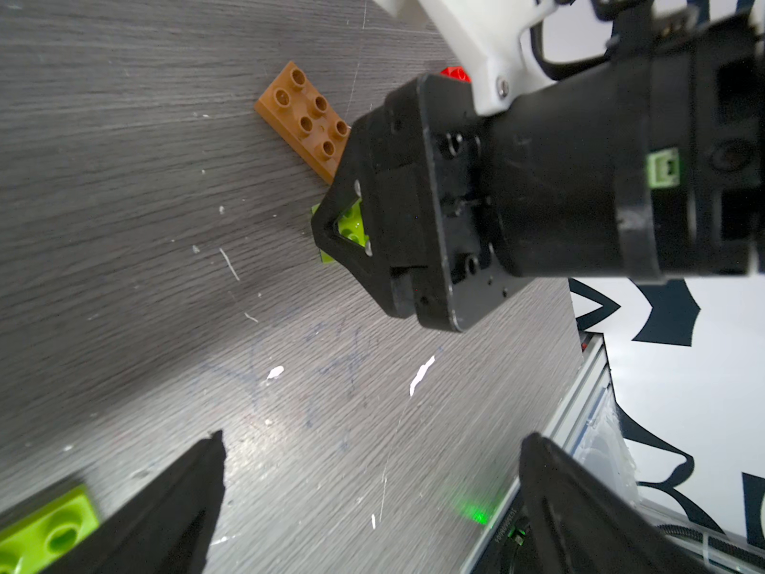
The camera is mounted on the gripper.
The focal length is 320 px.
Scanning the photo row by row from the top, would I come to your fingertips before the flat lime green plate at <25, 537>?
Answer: yes
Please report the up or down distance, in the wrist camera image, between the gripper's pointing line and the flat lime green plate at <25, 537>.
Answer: 2.9 cm down
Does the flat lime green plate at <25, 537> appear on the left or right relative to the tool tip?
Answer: left
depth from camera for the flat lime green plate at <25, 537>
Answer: 10.3 cm
